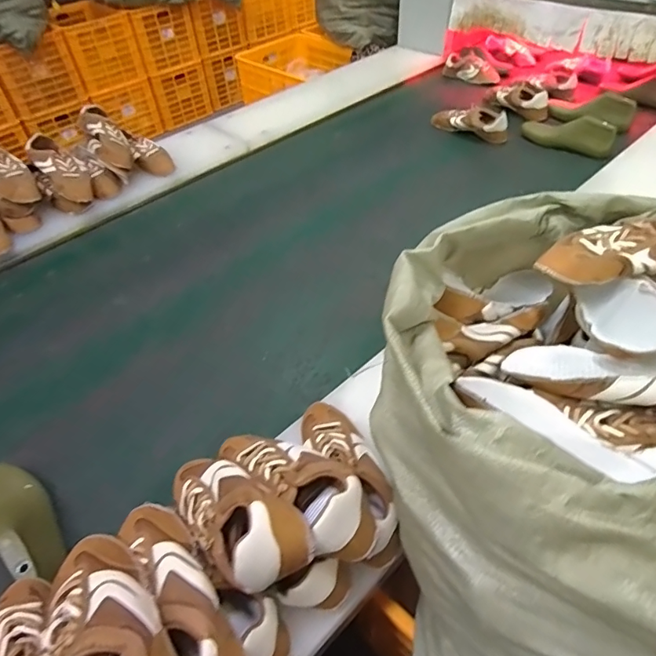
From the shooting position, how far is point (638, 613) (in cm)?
32.9

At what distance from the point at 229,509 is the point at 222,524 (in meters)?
0.021

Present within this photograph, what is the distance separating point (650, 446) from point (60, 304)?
1105 mm

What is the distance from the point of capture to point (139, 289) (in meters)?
1.060

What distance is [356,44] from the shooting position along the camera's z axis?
2.069 meters

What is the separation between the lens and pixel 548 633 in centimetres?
38.0

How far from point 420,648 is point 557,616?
236 mm

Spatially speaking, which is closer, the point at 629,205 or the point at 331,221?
the point at 629,205

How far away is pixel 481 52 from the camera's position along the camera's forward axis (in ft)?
5.920

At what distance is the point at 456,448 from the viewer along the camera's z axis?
14.27 inches

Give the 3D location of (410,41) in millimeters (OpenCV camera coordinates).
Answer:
(342, -1181, 1930)

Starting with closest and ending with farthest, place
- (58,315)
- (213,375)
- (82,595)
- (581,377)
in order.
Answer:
(82,595), (581,377), (213,375), (58,315)

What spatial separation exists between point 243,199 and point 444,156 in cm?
63.0

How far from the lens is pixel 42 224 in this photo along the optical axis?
115.4 centimetres

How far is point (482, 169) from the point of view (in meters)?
1.391

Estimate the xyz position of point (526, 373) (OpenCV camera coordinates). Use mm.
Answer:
(254, 59, 600)

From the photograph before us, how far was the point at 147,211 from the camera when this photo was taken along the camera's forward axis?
4.060 ft

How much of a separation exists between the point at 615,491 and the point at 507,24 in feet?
5.887

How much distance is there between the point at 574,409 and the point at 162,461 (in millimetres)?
647

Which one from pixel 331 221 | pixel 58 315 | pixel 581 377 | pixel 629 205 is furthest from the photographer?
pixel 331 221

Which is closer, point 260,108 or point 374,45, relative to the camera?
point 260,108

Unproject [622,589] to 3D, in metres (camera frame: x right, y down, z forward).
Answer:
(0.212, 0.188, 0.336)
